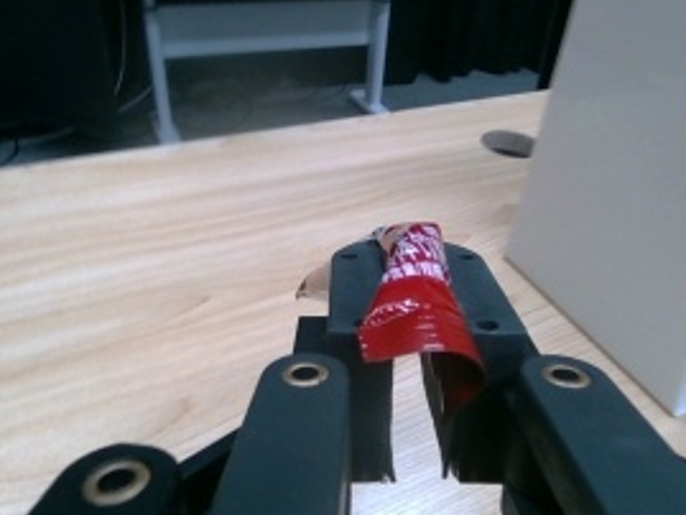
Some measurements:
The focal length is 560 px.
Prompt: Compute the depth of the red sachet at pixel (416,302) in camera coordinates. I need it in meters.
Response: The camera is 0.083 meters from the red sachet at pixel (416,302).

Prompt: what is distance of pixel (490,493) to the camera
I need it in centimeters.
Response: 21.2 centimeters or so.

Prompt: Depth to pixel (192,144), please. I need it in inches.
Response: 16.2 inches or so.

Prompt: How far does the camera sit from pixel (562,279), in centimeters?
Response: 28.8 centimeters, roughly.

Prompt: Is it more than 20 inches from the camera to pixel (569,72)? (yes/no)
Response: No

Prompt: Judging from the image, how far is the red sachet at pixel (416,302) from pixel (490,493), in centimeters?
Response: Somewhere around 16.1 centimeters.

